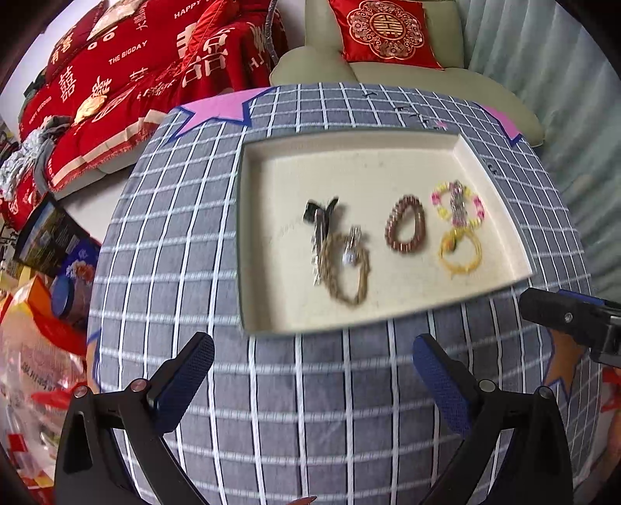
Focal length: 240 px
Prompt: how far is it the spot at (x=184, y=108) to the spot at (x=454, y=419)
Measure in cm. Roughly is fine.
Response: 56 centimeters

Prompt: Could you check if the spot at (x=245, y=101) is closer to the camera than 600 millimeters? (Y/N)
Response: Y

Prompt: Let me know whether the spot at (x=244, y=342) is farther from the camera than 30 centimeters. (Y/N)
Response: N

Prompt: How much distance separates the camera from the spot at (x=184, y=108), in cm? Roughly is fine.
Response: 35 centimeters

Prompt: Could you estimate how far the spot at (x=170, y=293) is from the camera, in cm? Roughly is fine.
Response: 21 centimeters

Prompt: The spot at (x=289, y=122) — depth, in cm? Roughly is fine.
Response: 30 centimeters

